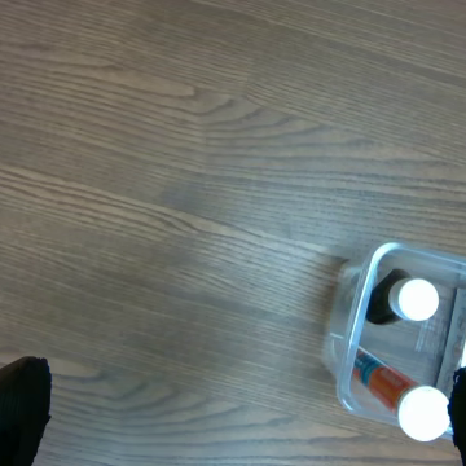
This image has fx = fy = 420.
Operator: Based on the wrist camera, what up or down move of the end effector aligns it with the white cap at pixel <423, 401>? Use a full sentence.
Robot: In the eye-in-hand camera, the up/down gap between the gripper's aim and the white cap at pixel <423, 401> is 0.140 metres down.
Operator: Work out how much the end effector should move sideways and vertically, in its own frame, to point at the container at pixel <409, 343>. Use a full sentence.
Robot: The sideways and vertical offset from the gripper's axis to the container at pixel <409, 343> is 0.158 metres right and 0.206 metres down.
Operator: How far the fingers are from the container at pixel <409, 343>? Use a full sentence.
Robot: The container at pixel <409, 343> is located 0.361 metres from the end effector's fingertips.
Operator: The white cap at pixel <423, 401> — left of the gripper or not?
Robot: No.
